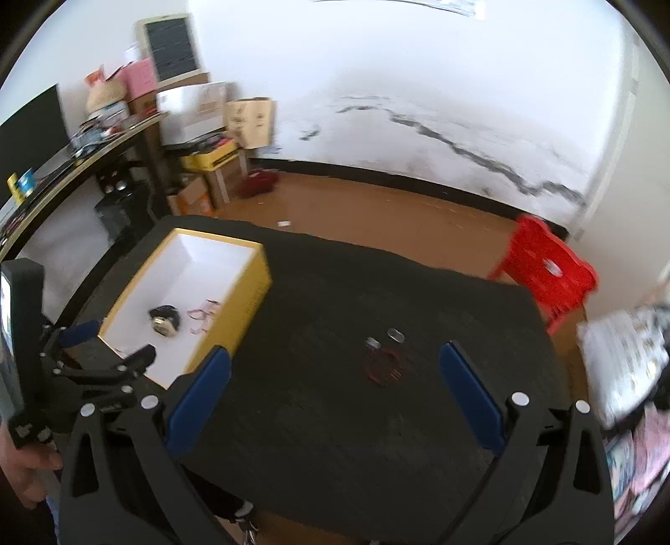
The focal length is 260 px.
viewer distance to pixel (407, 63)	1.04 metres
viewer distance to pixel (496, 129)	1.13 metres
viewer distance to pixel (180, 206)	1.19 metres
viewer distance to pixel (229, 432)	0.34 metres
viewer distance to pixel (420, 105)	1.20 metres
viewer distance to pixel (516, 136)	1.10 metres
